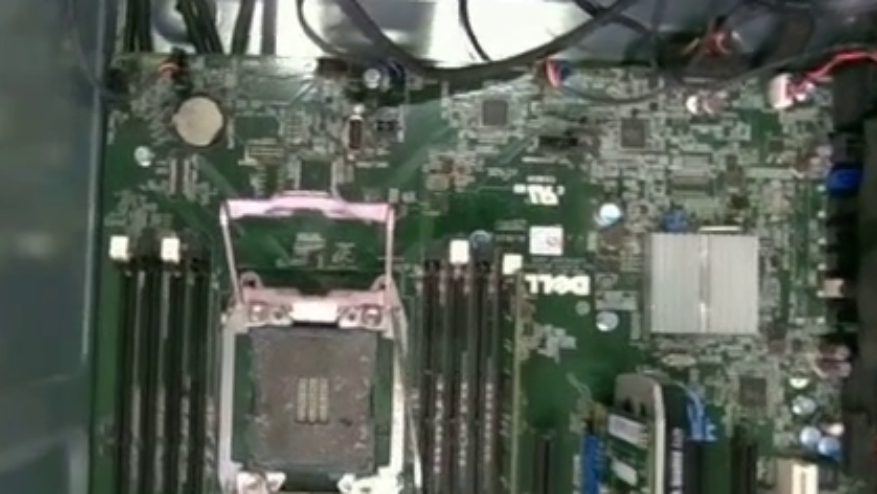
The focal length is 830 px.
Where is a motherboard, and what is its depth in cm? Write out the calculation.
Position in the image: (532, 289)
Endpoints: (99, 371), (837, 386)
Size in the image = sqrt((837 - 99)**2 + (386 - 371)**2) = 738 px
True size ~ 30.7 cm
Distance = focal length * true size / size in the image = 830 * 30.7 / 738 = 34.5 cm
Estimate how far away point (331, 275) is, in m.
0.346
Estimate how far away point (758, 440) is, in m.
0.342
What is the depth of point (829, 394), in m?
0.343
